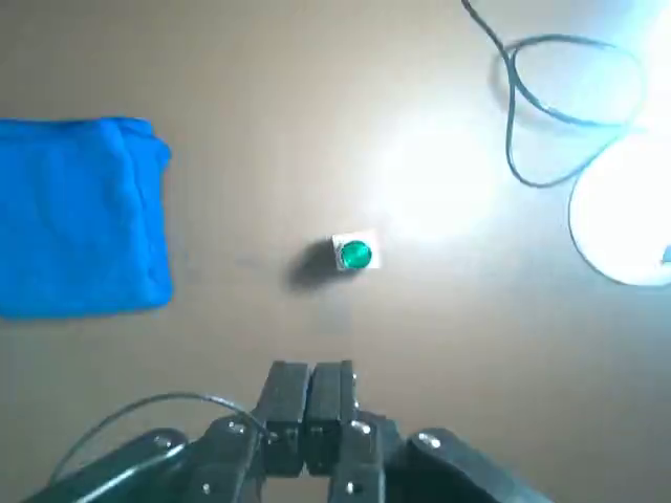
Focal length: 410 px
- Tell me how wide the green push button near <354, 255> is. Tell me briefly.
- About 2.4 centimeters across.
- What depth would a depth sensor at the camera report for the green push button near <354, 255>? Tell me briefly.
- Estimated at 30.8 centimeters.
